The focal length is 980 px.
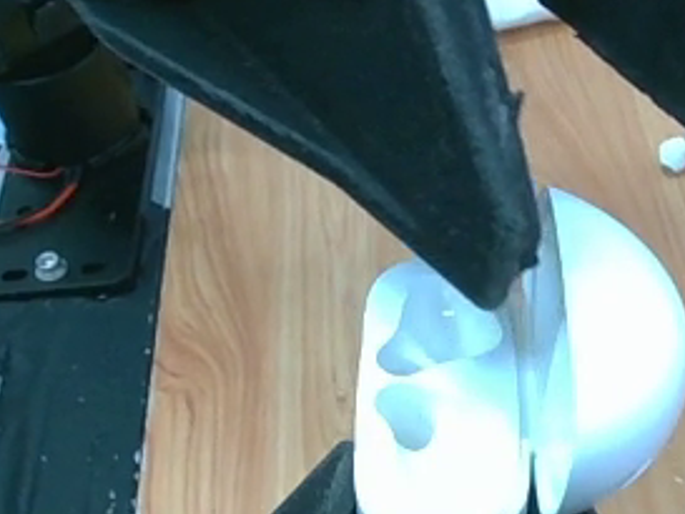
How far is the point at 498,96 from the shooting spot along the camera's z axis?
100 mm

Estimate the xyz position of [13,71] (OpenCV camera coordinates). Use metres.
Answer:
(-0.137, -0.078, 0.447)

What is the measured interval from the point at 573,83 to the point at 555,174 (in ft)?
0.220

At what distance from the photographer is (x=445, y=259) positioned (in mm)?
108

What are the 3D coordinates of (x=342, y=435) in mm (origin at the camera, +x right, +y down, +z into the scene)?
(1, 72, 391)

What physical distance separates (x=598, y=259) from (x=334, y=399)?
0.983 feet

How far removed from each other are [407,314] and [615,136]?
38.5cm

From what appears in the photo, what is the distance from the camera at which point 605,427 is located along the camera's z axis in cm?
9.9

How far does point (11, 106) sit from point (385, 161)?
0.389 metres

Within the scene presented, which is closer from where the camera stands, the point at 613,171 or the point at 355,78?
the point at 355,78

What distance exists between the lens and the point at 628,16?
0.519ft

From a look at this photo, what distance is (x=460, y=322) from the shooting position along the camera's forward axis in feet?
0.390

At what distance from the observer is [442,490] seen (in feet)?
0.348

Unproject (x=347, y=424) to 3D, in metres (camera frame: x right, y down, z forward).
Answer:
(0.003, 0.068, 0.394)

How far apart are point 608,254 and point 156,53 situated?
0.066m

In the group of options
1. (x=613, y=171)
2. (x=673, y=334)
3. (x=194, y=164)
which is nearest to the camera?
(x=673, y=334)

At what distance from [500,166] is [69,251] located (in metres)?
0.395

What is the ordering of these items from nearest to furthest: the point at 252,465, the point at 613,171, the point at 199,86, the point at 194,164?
1. the point at 199,86
2. the point at 252,465
3. the point at 613,171
4. the point at 194,164

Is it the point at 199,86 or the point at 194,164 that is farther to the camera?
the point at 194,164

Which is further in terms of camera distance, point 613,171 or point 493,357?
point 613,171

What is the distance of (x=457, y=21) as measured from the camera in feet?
0.330

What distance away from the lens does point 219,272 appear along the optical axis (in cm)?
45.8

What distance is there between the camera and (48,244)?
473 mm
